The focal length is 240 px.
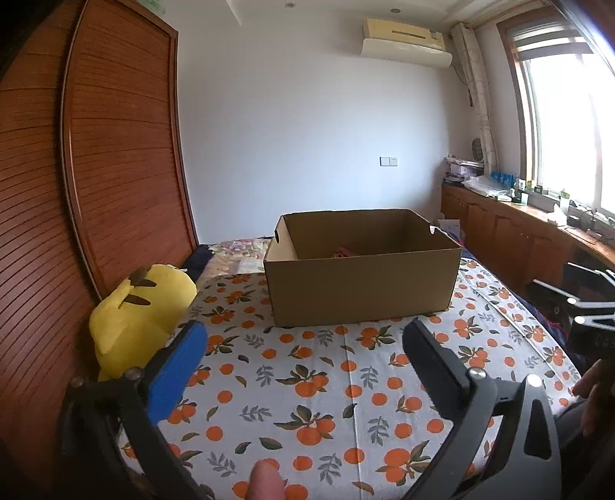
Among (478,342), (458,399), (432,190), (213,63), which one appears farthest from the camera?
(432,190)

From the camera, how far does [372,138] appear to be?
1.876 metres

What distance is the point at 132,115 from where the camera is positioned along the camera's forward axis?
24.26 inches

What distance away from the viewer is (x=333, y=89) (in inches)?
66.51

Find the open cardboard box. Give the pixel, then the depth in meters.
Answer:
[361,285], 0.335 meters

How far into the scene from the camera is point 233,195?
82.14 inches

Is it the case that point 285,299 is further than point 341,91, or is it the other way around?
point 341,91

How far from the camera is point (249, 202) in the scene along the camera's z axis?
2.121 meters

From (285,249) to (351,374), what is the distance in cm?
27.7

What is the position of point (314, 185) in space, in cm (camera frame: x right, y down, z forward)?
(8.1, -63.1, 206.6)

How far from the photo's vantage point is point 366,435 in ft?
0.637

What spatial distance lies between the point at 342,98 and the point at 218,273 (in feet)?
5.818

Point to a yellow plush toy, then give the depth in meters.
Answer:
[142, 319], 0.486 meters

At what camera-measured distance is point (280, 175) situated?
2.025 m

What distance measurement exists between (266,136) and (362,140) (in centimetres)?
84.3

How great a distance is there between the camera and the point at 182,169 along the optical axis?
1.067 m

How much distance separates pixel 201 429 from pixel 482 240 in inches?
80.23

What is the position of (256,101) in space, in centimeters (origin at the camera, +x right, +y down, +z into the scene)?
(-43.3, -135.2, 172.9)

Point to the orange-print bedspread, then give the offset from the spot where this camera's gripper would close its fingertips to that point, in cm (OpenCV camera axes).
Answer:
[327, 385], offset (2.7, 12.9, 13.6)

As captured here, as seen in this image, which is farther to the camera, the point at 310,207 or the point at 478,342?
the point at 310,207
